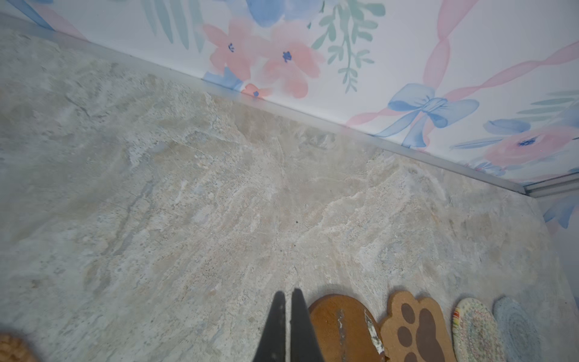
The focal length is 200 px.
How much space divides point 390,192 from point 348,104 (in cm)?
14.4

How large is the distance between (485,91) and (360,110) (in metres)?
0.167

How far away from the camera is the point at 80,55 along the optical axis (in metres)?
0.212

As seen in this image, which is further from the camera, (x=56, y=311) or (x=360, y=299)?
(x=360, y=299)

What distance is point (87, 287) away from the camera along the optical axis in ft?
0.527

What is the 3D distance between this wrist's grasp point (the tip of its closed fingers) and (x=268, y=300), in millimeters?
128

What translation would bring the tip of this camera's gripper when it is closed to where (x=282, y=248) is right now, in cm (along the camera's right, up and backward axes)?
(-0.4, -1.7, -13.3)

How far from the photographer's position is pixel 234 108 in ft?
0.851

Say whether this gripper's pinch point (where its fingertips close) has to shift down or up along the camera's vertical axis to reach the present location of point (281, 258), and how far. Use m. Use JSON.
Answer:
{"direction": "down", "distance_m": 0.026}

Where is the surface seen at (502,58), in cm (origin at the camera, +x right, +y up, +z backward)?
(25.9, 14.1, -24.2)

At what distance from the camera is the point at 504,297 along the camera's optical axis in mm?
340

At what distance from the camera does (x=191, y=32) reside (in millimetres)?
224

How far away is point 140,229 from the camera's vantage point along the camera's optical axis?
0.185 metres

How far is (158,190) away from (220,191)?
0.190 feet

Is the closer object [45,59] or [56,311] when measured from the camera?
[56,311]

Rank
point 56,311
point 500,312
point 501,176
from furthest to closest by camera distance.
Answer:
point 501,176
point 500,312
point 56,311

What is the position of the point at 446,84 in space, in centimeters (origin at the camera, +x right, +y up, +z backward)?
(21.8, 12.7, -27.5)

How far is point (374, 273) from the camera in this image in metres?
0.264

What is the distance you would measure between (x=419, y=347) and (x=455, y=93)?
1.050 feet

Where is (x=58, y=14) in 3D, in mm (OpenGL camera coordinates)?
(-237, 166, -212)

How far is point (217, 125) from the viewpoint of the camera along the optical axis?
0.244m

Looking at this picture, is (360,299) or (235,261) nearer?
(235,261)

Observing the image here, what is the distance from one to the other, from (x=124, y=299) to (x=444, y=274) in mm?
406

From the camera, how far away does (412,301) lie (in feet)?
0.866

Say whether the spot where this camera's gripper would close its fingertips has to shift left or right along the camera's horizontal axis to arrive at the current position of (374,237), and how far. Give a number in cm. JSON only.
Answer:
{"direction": "right", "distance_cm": 12.3}

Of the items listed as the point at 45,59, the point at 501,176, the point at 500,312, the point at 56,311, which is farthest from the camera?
the point at 501,176

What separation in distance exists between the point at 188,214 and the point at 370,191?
247mm
